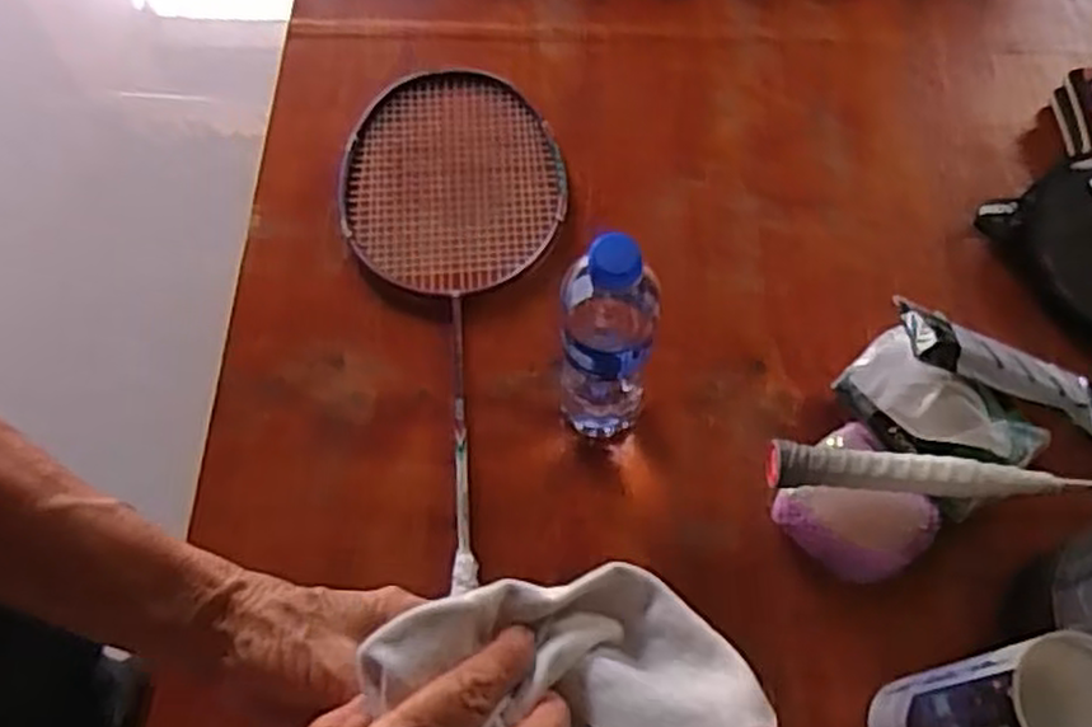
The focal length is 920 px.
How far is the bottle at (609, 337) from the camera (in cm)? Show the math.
Edges: (610, 231), (608, 444)
True span ≈ 14.4 cm
Span in pixels = √((610 − 608)² + (444 − 231)²) = 213 px
Depth = focal length × true span ÷ span in pixels = 920 × 14.4 ÷ 213 = 62.2 cm
